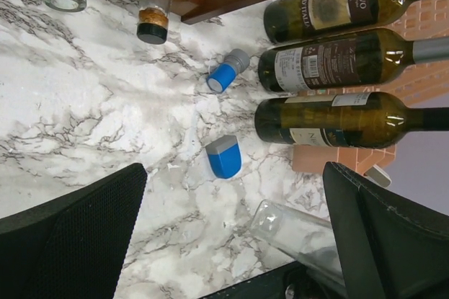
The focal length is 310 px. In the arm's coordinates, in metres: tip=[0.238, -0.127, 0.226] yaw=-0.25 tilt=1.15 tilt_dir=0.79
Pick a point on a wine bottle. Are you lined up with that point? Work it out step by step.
Wine bottle: at (363, 1)
Where the gripper would land if it went straight down: (66, 154)
Gap right in the image: about 0.289 m
Gap up in the image: about 0.193 m
Image right, in the arm's axes = (cos(yaw), sin(yaw)) = (cos(-0.25), sin(-0.25)) = (0.969, -0.247)
Image up, in the arm's axes = (-sin(yaw), cos(yaw)) = (0.247, 0.969)
Move = gap right * image right + gap up * image up = 0.289 * (0.969, -0.247) + 0.193 * (0.247, 0.969) = (0.328, 0.116) m
Target = tip + move = (0.238, -0.127) + (0.328, 0.116) = (0.566, -0.011) m
Length of the move = sqrt(0.328^2 + 0.116^2) = 0.348 m
Lined up (within 0.02 m)? 0.348 >= 0.02, so no
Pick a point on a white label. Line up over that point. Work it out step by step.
White label: at (357, 99)
Where the gripper would land if it went straight down: (66, 154)
Gap right in the image: about 0.279 m
Gap up in the image: about 0.066 m
Image right, in the arm's axes = (cos(yaw), sin(yaw)) = (cos(-0.25), sin(-0.25)) = (0.969, -0.247)
Image up, in the arm's axes = (-sin(yaw), cos(yaw)) = (0.247, 0.969)
Move = gap right * image right + gap up * image up = 0.279 * (0.969, -0.247) + 0.066 * (0.247, 0.969) = (0.287, -0.005) m
Target = tip + move = (0.238, -0.127) + (0.287, -0.005) = (0.525, -0.132) m
Length of the move = sqrt(0.287^2 + (-0.005)^2) = 0.287 m
Lined up to begin with (within 0.02 m)? 0.287 >= 0.02, so no
